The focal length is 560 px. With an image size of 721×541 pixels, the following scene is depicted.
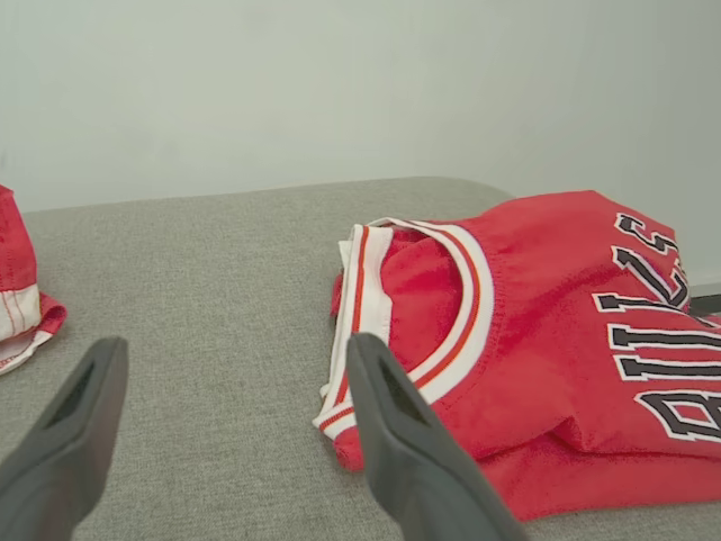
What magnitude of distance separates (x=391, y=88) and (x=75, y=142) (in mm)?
356

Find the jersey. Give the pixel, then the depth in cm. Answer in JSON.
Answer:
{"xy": [548, 362], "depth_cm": 25.4}

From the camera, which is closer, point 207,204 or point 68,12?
point 207,204

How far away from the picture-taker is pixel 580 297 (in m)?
0.283

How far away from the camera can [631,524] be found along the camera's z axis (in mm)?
220

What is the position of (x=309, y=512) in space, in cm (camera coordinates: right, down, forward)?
(-1.9, 9.2, 20.2)

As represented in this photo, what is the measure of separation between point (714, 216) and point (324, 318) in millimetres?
819

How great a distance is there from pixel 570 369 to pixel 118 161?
520mm

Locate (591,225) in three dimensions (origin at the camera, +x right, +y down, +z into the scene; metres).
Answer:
(0.115, -0.021, 0.312)

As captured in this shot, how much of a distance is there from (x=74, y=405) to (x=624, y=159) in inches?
33.31

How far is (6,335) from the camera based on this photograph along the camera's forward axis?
9.37 inches

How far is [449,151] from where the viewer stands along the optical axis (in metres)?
0.724

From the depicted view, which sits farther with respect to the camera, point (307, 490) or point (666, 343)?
point (666, 343)

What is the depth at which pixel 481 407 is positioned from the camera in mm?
225

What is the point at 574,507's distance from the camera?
0.216m

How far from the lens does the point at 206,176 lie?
0.634 metres

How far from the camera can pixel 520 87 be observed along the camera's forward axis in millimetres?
719

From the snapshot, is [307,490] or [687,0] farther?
[687,0]
